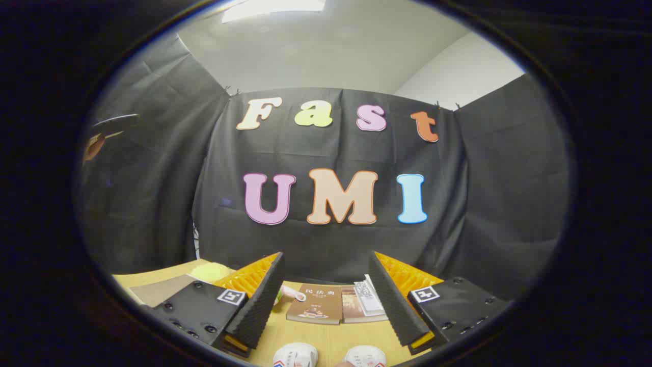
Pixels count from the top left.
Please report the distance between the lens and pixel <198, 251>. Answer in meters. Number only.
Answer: 0.779
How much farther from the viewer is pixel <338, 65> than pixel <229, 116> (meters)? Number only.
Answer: 0.830
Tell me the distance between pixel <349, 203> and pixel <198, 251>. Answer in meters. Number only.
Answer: 1.062
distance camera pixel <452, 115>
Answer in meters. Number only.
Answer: 0.981
